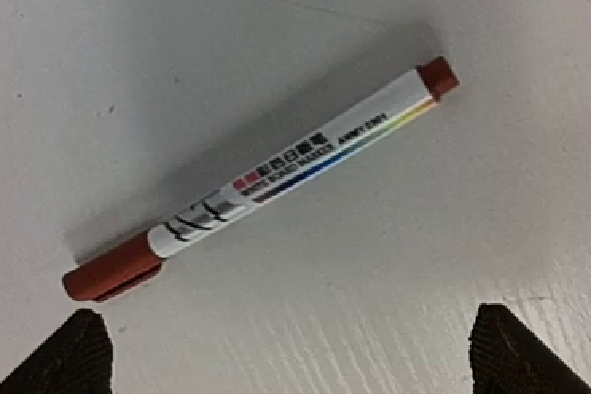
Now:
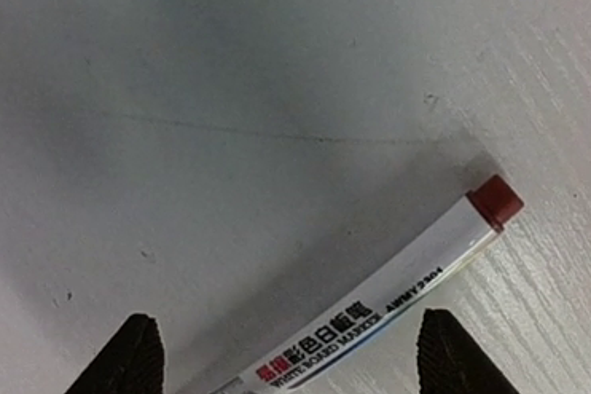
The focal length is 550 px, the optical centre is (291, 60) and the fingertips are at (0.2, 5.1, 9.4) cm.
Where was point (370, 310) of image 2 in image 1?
[326, 139]
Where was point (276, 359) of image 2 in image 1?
[250, 174]
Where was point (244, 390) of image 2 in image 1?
[221, 199]
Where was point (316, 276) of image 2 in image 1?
[295, 114]
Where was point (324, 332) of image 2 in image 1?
[289, 154]
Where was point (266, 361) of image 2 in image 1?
[243, 175]
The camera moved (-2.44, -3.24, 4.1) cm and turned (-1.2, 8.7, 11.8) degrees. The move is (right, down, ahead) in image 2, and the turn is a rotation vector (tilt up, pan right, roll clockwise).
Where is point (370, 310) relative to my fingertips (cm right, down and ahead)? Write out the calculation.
In image 1: (326, 139)
Lens distortion: too large to triangulate
Estimated depth ≈ 10.5 cm
Right of the camera ≈ 1.6 cm
Down from the camera ≈ 5.2 cm
From the fingertips = (right, down, depth) - fingertips = (1.6, 5.2, 10.5) - (0.2, 5.1, 9.4) = (1.4, 0.1, 1.1) cm
Would the fingertips close on that exact spot? maybe
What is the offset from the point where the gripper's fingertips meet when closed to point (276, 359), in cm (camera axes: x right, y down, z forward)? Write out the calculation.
In image 1: (250, 174)
Lens distortion: too large to triangulate
Estimated depth ≈ 10.8 cm
Right of the camera ≈ -0.3 cm
Down from the camera ≈ 6.5 cm
From the fingertips = (right, down, depth) - fingertips = (-0.3, 6.5, 10.8) - (0.2, 5.1, 9.4) = (-0.5, 1.4, 1.4) cm
Would the fingertips close on that exact spot? no
